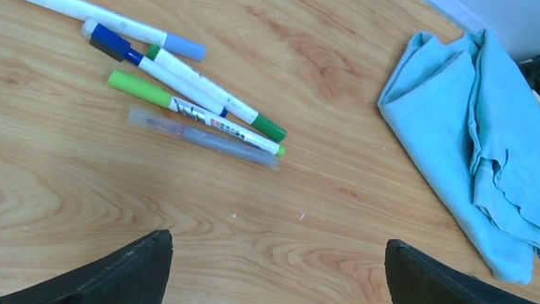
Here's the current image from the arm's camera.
Q: After going 29 centimetres forward, am I still short of the green cap near (121, 81)?
A: No.
Q: Is the gripper pointing at the green marker near (167, 60) tightly enough, meaning within 4 centimetres?
A: No.
Q: distance left right from fingers to the green cap near (121, 81)? [cm]
A: left by 10.9
